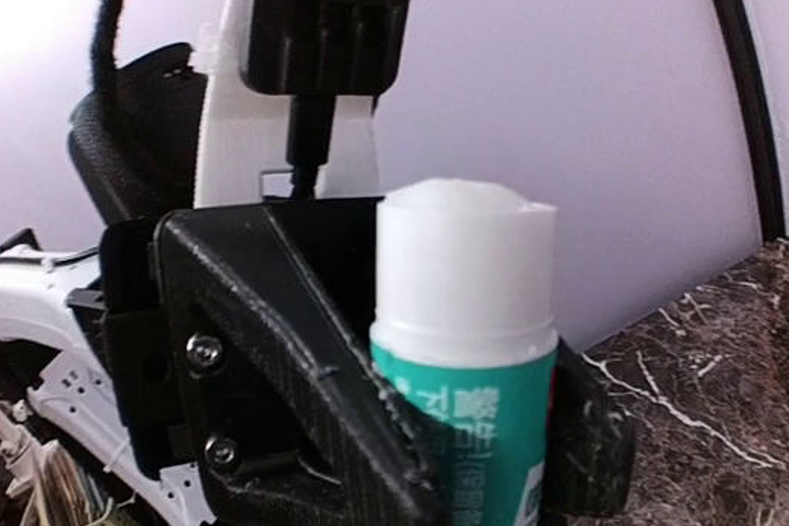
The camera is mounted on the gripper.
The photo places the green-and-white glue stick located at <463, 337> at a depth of 6 cm.
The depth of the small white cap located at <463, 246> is 5 cm.
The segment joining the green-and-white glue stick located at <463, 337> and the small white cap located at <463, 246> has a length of 1 cm.
